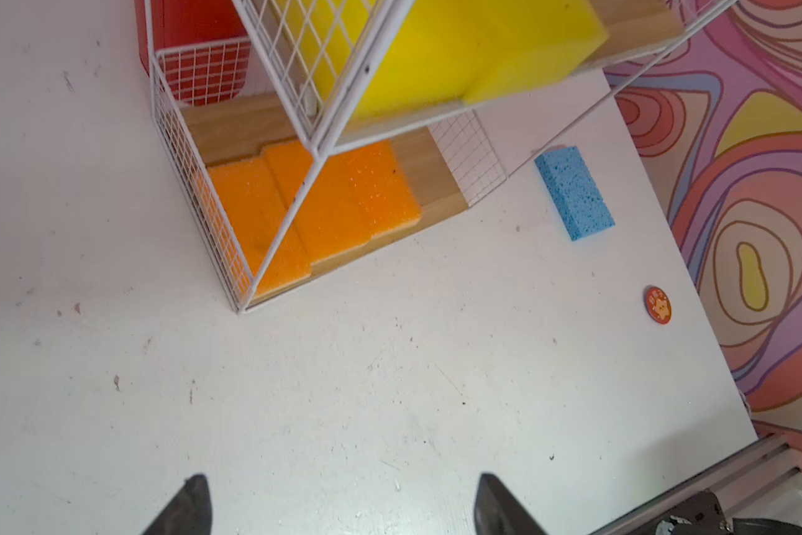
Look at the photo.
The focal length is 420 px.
Check the length of the thin speckled blue sponge at 564,171.
a: 12.1 centimetres b: 5.6 centimetres
Answer: a
Estimate the distance between the camera and the small orange disc at 655,298.
a: 58.4 centimetres b: 27.9 centimetres
Answer: a
